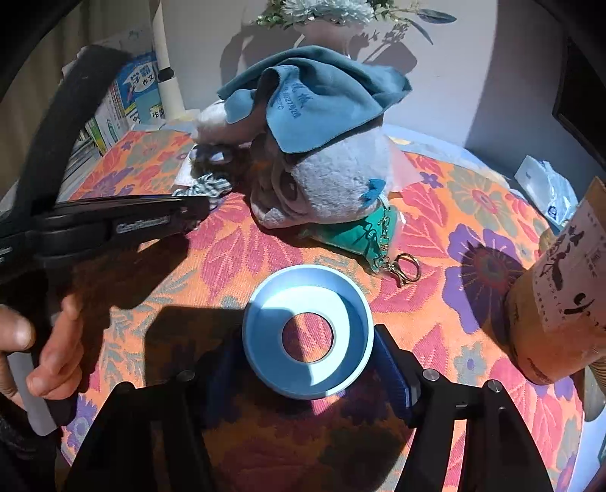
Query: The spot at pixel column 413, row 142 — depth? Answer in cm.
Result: 28.7 centimeters
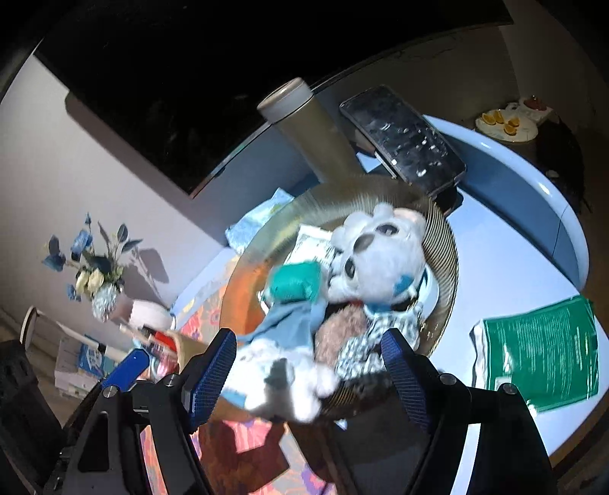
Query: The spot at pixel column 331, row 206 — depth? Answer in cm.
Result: 32.2 centimeters
